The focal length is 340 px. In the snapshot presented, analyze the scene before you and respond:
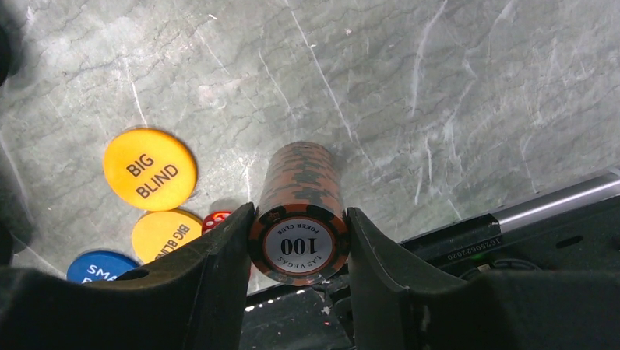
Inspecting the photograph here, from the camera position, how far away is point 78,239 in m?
0.207

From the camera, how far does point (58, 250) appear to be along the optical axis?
0.687 ft

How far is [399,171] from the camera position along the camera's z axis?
0.193m

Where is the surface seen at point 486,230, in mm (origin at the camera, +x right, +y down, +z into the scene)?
(111, 35, 210)

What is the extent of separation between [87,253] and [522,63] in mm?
271

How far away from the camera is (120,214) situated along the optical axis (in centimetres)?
20.0

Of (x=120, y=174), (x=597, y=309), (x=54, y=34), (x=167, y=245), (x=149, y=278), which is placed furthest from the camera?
(x=167, y=245)

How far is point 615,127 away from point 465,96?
93mm

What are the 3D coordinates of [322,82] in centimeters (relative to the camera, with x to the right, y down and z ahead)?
(0.6, -4.6, 16.9)

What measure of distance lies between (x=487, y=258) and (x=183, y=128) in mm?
197

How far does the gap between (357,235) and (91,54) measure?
0.492 feet

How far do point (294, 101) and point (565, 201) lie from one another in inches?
7.02

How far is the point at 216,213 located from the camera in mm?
199

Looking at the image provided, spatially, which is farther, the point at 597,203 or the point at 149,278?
the point at 597,203

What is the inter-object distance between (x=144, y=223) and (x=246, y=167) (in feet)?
0.234

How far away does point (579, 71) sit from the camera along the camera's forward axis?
171mm

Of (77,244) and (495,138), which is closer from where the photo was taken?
(495,138)

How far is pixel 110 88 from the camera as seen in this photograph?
0.167 meters

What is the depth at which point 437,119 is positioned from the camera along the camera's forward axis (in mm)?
180

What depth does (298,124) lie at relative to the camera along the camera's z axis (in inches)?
7.03

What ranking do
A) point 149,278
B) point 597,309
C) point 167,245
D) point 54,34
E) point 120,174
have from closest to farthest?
point 597,309 < point 149,278 < point 54,34 < point 120,174 < point 167,245

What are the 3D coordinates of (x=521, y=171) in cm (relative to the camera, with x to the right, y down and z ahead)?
(12.5, -0.2, 19.6)

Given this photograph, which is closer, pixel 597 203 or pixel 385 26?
pixel 385 26
